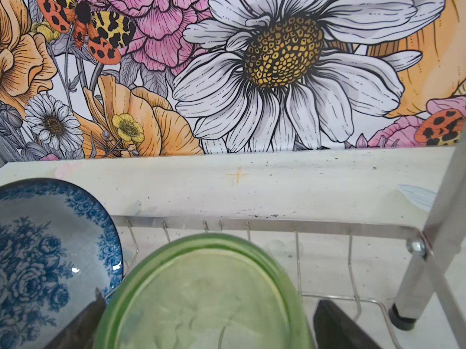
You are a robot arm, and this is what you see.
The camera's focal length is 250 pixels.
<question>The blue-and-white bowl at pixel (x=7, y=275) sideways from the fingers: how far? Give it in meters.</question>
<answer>left by 0.136 meters</answer>
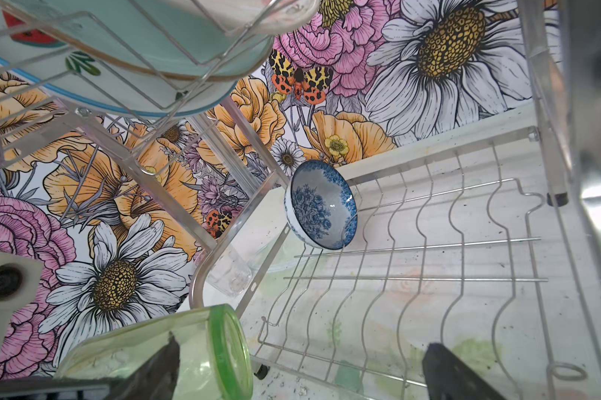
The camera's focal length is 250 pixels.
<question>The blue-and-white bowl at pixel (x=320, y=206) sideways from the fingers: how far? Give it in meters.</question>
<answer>right by 0.033 meters</answer>
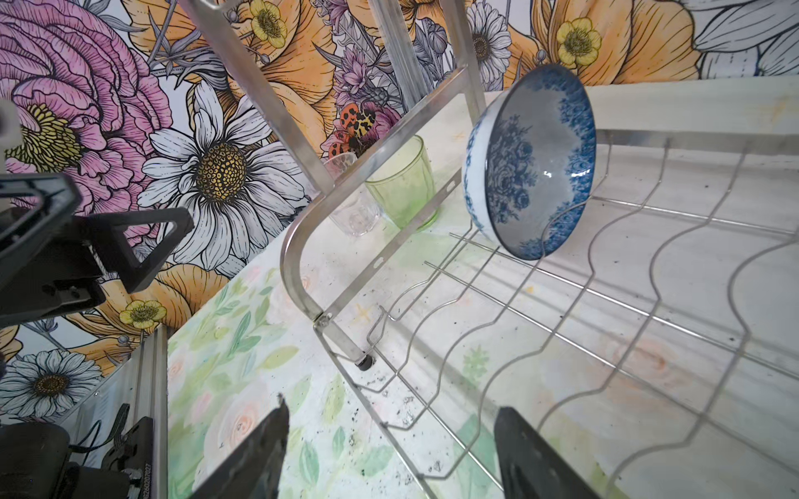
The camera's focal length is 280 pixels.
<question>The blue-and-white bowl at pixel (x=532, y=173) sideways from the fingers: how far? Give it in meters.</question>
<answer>right by 0.124 meters</answer>
